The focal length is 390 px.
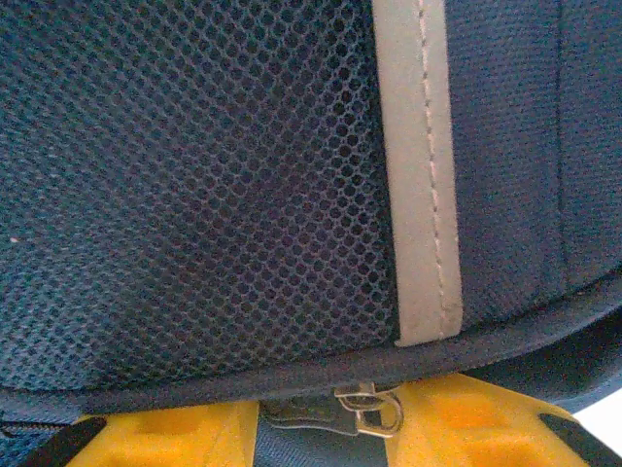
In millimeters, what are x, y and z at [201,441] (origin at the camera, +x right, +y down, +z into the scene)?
(-17, 31, 58)

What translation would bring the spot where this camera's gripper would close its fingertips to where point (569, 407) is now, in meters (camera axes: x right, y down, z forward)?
(0.062, 0.008, 0.002)

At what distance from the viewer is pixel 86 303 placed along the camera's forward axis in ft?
0.218

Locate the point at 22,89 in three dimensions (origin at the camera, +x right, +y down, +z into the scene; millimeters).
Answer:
(-45, -23, 60)

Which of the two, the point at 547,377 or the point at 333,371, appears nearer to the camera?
the point at 333,371

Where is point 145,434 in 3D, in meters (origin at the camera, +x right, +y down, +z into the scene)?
(-0.027, 0.032, 0.061)

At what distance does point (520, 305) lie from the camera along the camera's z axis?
2.68 inches

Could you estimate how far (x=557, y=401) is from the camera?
90mm

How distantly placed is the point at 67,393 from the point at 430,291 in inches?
2.63

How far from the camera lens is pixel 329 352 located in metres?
0.068

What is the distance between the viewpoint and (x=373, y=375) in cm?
6.6

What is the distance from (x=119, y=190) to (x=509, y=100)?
6.6cm

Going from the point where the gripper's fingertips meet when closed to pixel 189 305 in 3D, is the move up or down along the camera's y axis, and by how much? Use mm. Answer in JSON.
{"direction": "up", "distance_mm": 22}

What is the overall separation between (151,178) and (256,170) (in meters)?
0.017

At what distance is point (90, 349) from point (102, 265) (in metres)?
0.016

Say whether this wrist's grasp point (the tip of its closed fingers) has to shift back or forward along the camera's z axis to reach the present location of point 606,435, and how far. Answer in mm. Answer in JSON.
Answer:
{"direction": "forward", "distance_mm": 42}

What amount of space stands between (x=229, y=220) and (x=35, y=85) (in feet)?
0.121

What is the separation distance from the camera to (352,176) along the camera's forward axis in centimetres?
6.2

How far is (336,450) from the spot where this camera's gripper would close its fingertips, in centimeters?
2.1

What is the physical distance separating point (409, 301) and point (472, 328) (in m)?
0.013

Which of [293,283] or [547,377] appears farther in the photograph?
[547,377]

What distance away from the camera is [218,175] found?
6.2 cm

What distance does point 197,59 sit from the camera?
2.31 inches

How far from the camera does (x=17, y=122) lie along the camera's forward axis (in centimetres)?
6.2
